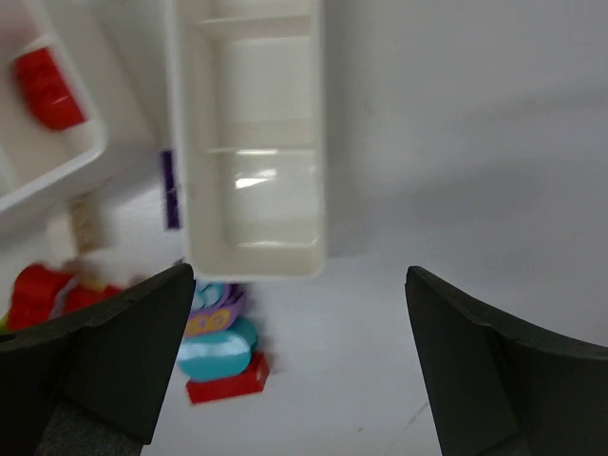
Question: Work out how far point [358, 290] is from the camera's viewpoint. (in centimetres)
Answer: 31

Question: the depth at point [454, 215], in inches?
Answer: 12

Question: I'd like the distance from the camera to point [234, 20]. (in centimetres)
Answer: 25

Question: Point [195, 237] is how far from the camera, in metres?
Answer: 0.27

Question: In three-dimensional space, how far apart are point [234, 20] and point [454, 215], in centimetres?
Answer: 22

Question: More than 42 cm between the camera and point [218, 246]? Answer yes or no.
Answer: No

